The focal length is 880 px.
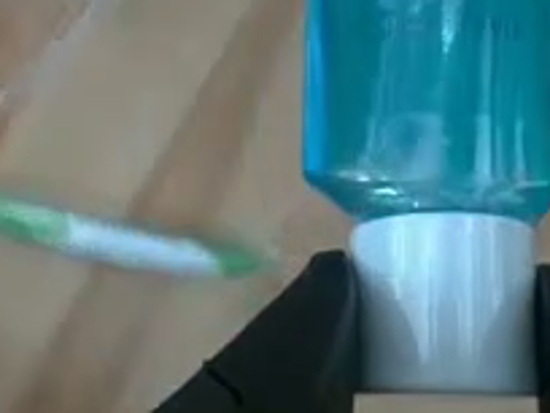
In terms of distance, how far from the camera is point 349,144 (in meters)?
0.10

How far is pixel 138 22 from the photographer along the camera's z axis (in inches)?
10.41

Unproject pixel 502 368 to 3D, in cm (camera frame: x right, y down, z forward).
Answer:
(2.6, 1.8, 9.7)

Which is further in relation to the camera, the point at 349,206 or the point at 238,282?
the point at 238,282

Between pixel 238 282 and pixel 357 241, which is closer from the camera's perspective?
pixel 357 241

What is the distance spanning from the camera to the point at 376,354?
9.9cm

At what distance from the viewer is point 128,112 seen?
0.28m

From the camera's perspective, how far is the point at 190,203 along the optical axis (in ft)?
0.95

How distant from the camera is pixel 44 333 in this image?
317mm

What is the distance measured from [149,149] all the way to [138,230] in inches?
1.16

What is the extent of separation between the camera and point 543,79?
4.00 inches

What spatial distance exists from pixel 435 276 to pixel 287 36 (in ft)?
0.57

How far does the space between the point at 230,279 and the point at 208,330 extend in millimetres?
23

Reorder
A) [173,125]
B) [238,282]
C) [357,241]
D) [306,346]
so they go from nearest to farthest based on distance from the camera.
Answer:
[306,346], [357,241], [173,125], [238,282]

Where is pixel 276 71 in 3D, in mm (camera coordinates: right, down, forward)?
(1, -42, 268)

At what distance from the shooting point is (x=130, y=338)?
316 millimetres

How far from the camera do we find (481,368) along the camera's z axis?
9.6 cm

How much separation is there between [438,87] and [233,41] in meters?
0.17

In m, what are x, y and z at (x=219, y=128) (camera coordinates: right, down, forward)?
(-0.017, -0.025, 0.278)

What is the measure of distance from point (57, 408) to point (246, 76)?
147mm

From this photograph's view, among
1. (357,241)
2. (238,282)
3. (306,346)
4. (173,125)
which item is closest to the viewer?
(306,346)

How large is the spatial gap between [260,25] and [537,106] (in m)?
0.17
